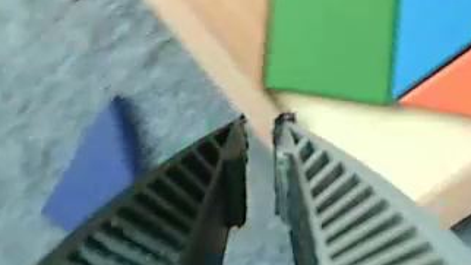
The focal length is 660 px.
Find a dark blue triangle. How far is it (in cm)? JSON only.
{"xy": [97, 163], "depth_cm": 20.4}
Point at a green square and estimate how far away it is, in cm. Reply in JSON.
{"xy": [332, 35], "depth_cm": 19.0}
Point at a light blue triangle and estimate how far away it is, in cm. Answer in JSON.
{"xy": [439, 21], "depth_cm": 18.5}
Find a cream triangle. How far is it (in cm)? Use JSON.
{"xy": [407, 147], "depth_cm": 19.6}
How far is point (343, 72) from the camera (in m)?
0.190
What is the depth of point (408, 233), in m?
0.095
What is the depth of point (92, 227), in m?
0.097
